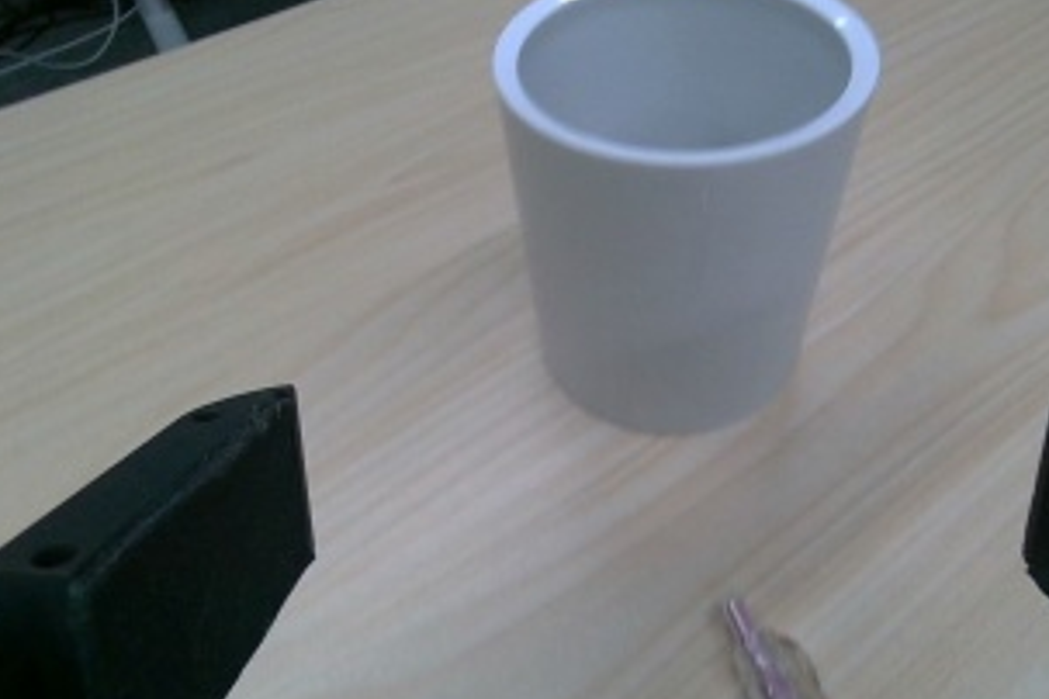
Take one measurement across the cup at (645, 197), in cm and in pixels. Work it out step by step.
Actual size: about 7.3 cm
Endpoints: (517, 197), (839, 197)
Size in the image = 839 - 517 = 322 px
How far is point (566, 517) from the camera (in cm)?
20.3
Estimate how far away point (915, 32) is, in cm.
35.0
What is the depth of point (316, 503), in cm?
20.9
